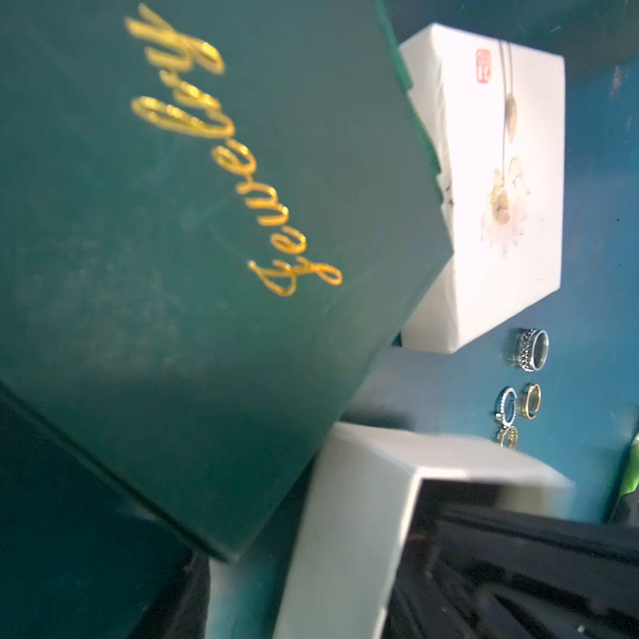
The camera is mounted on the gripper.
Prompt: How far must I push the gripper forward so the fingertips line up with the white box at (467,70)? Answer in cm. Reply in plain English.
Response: The approach depth from the fingertips to the white box at (467,70) is about 5.8cm.

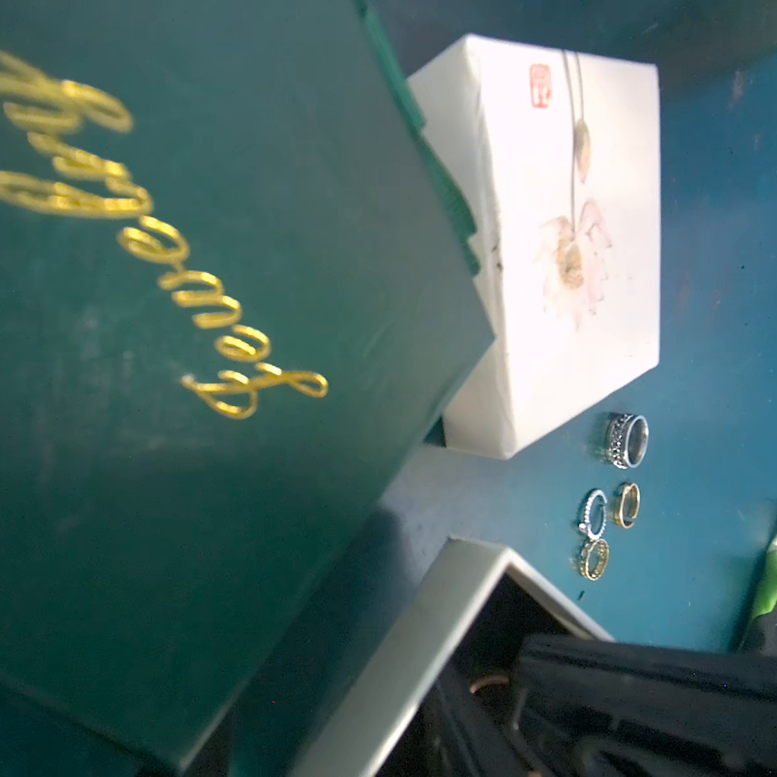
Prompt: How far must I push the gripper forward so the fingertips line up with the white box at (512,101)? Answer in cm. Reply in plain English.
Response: The approach depth from the fingertips to the white box at (512,101) is about 4.6cm.

